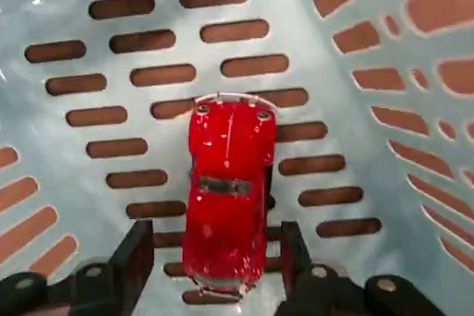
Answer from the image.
Operator: To get the red toy car straight ahead of the gripper, up or down in its camera view?
Robot: up
Operator: the depth at the red toy car?
Robot: 16.7 centimeters
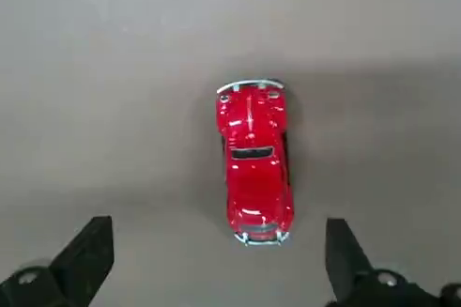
Operator: the depth at the car at 253,158?
Robot: 23.0 centimeters
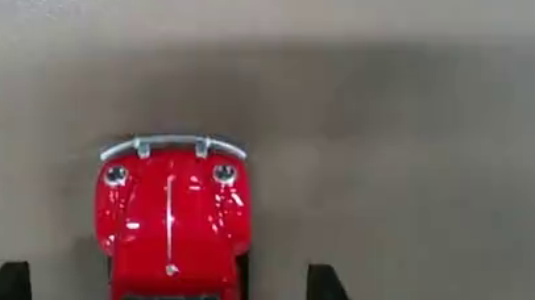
Operator: the depth at the red car at 171,275?
Robot: 13.4 centimeters
